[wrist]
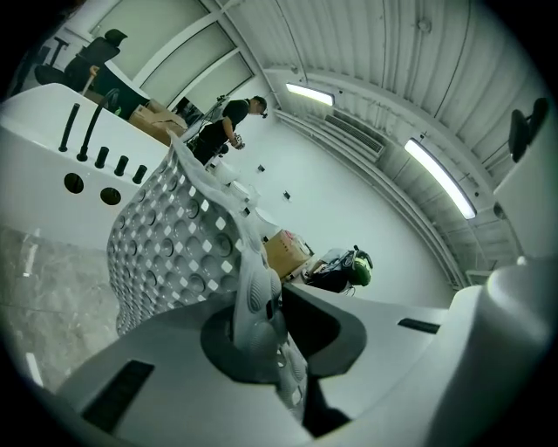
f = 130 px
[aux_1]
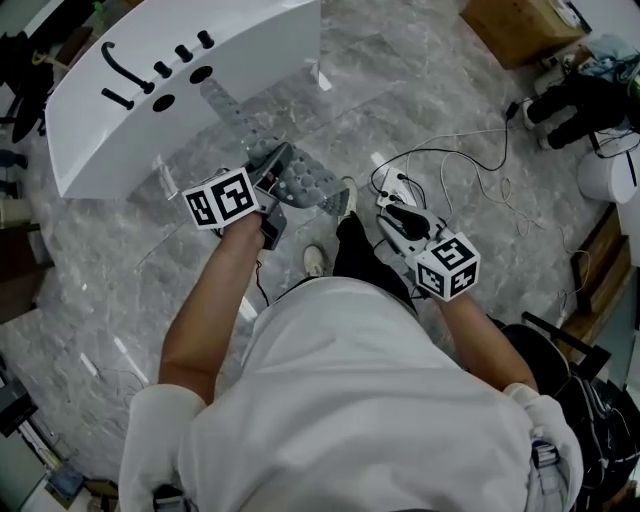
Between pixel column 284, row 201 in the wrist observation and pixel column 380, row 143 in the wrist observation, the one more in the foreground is pixel column 380, row 143 in the wrist observation.
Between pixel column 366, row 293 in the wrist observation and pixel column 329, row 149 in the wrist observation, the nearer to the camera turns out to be pixel column 366, row 293 in the wrist observation.
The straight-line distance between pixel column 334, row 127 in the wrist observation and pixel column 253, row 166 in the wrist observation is 2.20 m.
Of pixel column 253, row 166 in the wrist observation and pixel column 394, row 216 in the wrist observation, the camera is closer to pixel column 394, row 216 in the wrist observation.
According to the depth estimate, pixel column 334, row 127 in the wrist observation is 2.10 m from the camera.
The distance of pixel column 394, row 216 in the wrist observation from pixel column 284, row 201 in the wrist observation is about 2.28 m.
